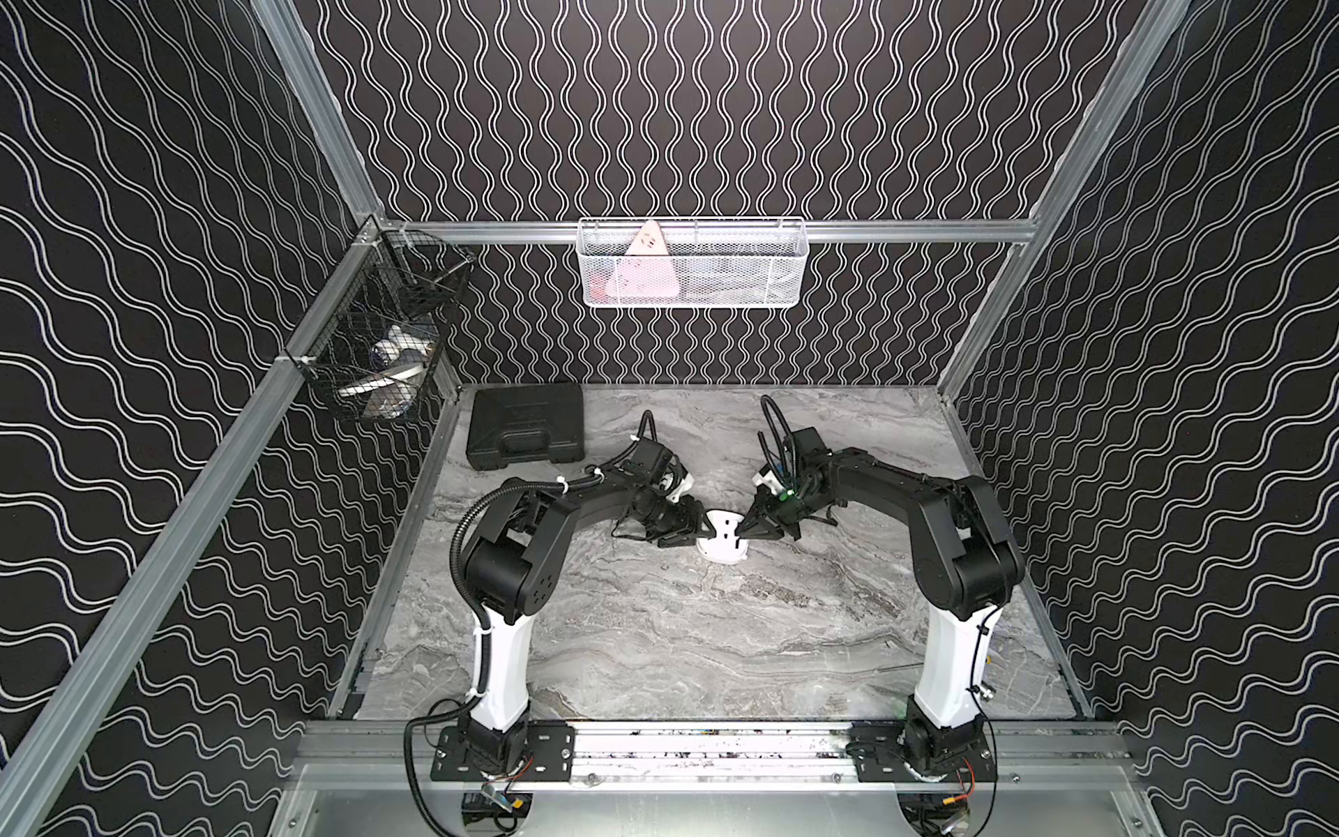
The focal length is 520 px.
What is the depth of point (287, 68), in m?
0.743
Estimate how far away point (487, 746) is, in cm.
65.3
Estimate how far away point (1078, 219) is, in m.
0.882
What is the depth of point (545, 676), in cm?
83.4
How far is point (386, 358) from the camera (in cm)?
85.9
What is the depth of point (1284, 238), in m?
0.560
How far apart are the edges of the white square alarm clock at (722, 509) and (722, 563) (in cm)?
9.7
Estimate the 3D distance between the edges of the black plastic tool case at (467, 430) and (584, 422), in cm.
23.9
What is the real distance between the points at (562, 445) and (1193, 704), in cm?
102.5
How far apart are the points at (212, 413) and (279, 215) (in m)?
0.304
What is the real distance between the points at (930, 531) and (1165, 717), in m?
0.499
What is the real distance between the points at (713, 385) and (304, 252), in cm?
82.1
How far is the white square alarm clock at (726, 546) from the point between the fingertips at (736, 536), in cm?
2.8
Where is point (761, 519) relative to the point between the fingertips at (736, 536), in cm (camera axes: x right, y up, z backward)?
3.1, 4.5, 8.7
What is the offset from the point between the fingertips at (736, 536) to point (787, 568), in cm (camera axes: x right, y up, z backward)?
9.1, -5.7, 0.5
